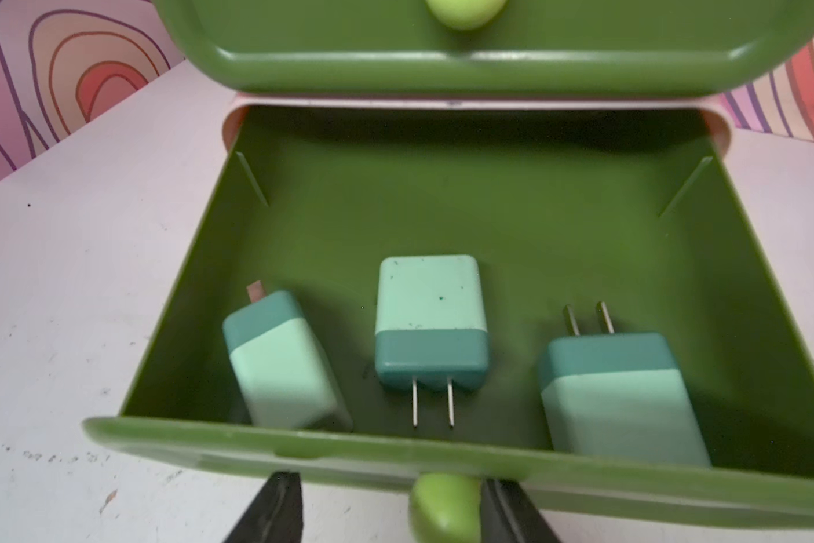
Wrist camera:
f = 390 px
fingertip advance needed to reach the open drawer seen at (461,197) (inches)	4.1
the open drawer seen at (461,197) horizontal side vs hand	right
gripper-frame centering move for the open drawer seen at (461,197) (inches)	right: 1.0, up: 1.5
